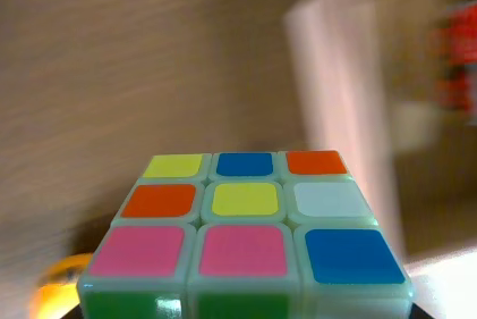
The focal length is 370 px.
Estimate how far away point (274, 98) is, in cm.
31.0
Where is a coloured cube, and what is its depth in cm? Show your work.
Location: (243, 286)
Edges: (188, 294), (298, 294)
Apparent span = 298 - 188 = 110 px
Actual span: about 1.8 cm
Depth = focal length * actual span / apparent span = 370 * 1.8 / 110 = 6.1 cm
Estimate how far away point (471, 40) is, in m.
0.28
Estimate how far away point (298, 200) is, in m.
0.08
